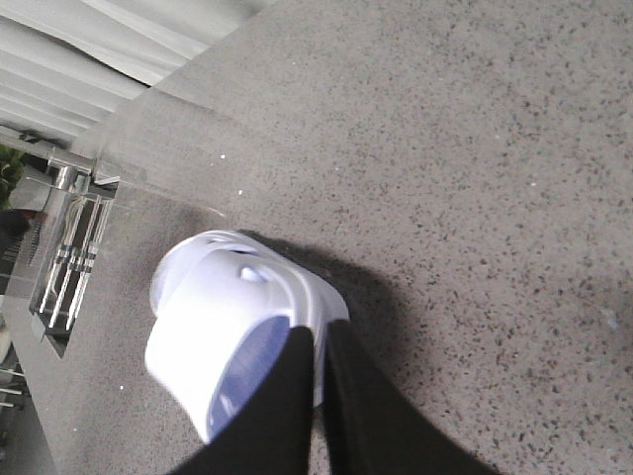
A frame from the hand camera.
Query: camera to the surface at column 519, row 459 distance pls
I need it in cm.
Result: around 19.9 centimeters
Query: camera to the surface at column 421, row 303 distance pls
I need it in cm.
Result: around 26.2 centimeters
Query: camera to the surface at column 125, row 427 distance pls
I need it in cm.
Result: around 52.6 centimeters
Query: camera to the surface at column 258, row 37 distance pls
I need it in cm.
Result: around 56.8 centimeters
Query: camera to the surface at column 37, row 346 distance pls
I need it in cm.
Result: around 103.4 centimeters
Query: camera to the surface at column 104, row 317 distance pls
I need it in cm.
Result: around 71.8 centimeters
